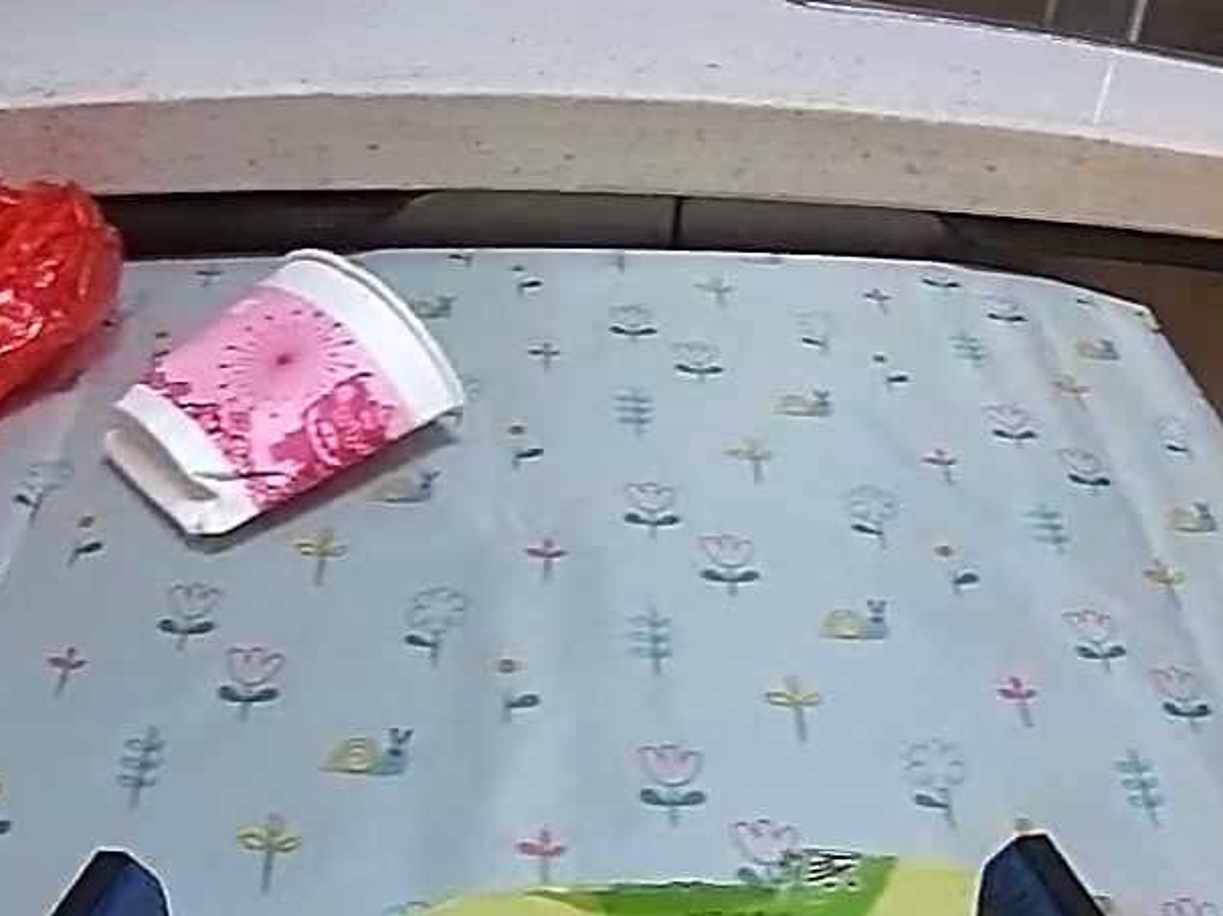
Q: In a left-to-right mirrored copy of this picture, which half holds the part of the red bag near (5, 276): left or right? Return JSON.
A: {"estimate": "right"}
Q: Suppose a sheet of paper hides the photo's left half. Would most of the red bag near (5, 276) be hidden? Return JSON.
A: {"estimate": "yes"}
